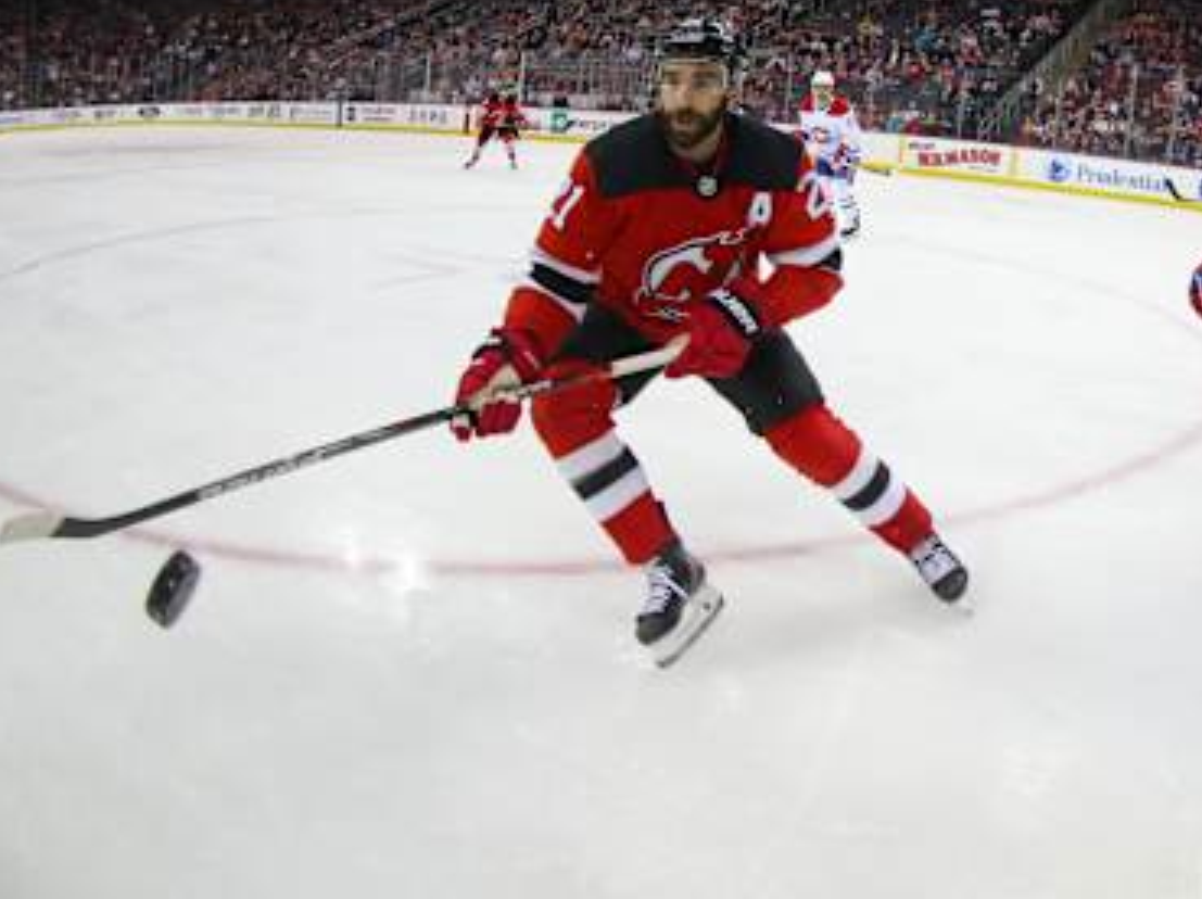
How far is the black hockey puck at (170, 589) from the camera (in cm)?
247.5
